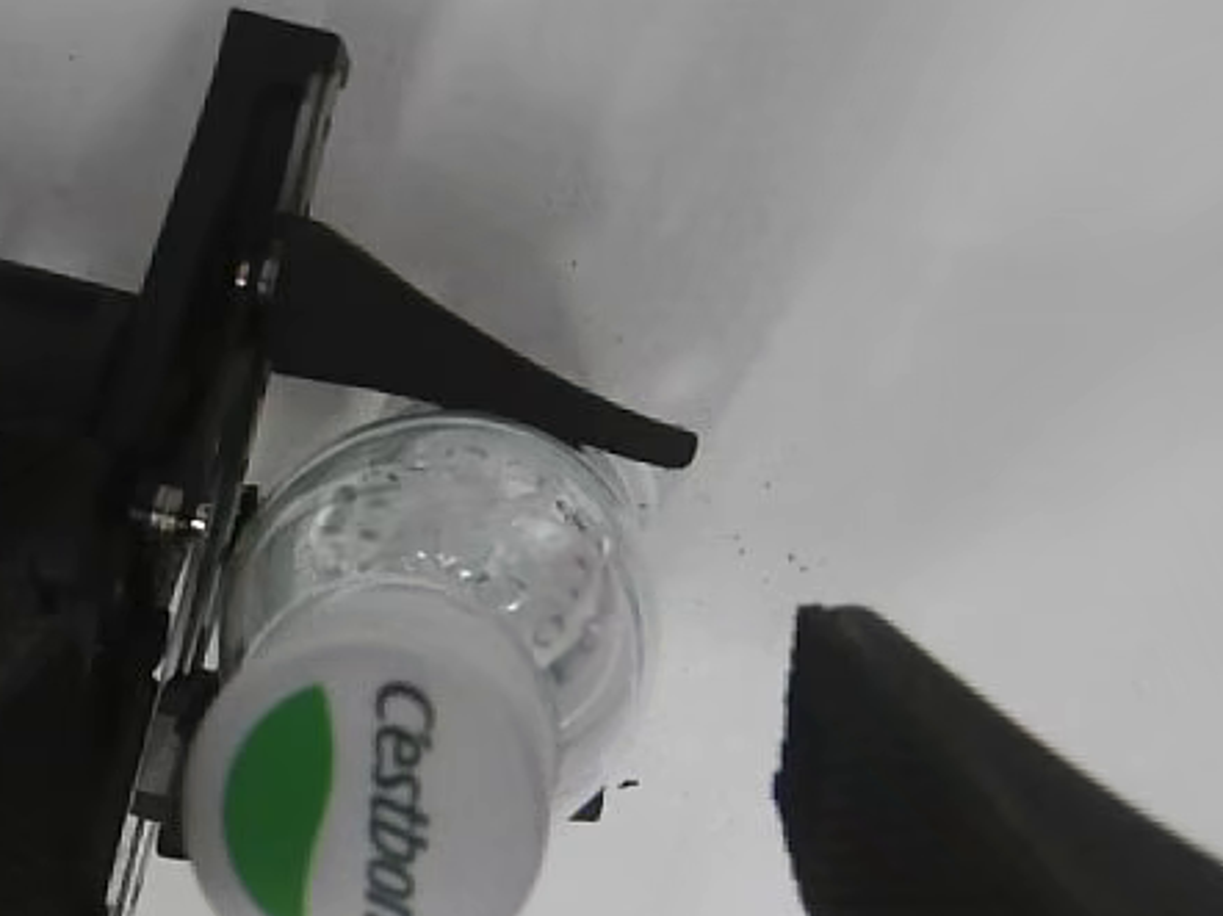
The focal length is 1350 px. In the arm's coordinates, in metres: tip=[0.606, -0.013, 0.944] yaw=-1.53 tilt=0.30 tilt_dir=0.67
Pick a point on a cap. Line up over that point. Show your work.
Cap: pixel (374, 756)
Where the gripper would land: (438, 716)
Offset right in the image ≈ -0.003 m
Offset up in the image ≈ 0.002 m
Image right, in the arm's axes = (cos(yaw), sin(yaw)) = (cos(-1.53), sin(-1.53)) = (0.041, -0.999)
Image up, in the arm's axes = (-sin(yaw), cos(yaw)) = (0.999, 0.041)
Move = offset right · image right + offset up · image up = -0.003 · (0.041, -0.999) + 0.002 · (0.999, 0.041) = (0.002, 0.003) m
Target = tip + move = (0.606, -0.013) + (0.002, 0.003) = (0.608, -0.010) m
Length of the move = √(0.002² + 0.003²) = 0.004 m
Lined up to begin with (within 0.02 m)? 0.004 < 0.02, so yes
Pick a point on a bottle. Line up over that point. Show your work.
Bottle: pixel (435, 626)
Where the gripper would land: (438, 716)
Offset right in the image ≈ 0.000 m
Offset up in the image ≈ 0.010 m
Image right, in the arm's axes = (cos(yaw), sin(yaw)) = (cos(-1.53), sin(-1.53)) = (0.041, -0.999)
Image up, in the arm's axes = (-sin(yaw), cos(yaw)) = (0.999, 0.041)
Move = offset right · image right + offset up · image up = 0.000 · (0.041, -0.999) + 0.010 · (0.999, 0.041) = (0.010, 0.000) m
Target = tip + move = (0.606, -0.013) + (0.010, 0.000) = (0.616, -0.013) m
Length of the move = √(0.010² + 0.000²) = 0.010 m
Lined up to begin with (within 0.02 m)? 0.010 < 0.02, so yes
